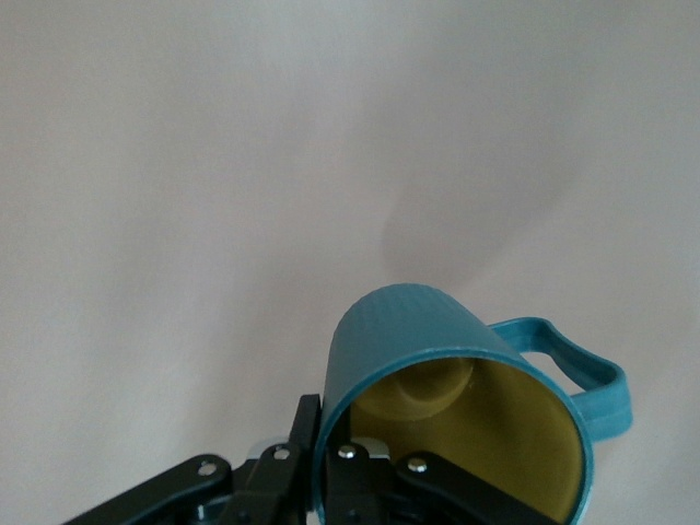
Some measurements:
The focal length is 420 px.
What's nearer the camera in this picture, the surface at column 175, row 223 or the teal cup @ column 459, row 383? teal cup @ column 459, row 383
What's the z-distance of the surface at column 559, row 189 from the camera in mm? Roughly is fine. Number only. 292
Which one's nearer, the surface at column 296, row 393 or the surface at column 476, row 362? surface at column 476, row 362
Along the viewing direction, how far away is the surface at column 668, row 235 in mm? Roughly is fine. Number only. 303
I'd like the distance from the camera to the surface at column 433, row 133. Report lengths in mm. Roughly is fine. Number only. 279
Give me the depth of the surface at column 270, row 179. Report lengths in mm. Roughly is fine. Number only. 282
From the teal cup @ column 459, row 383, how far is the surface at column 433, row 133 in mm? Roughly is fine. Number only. 162
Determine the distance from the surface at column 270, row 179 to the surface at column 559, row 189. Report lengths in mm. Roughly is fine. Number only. 198
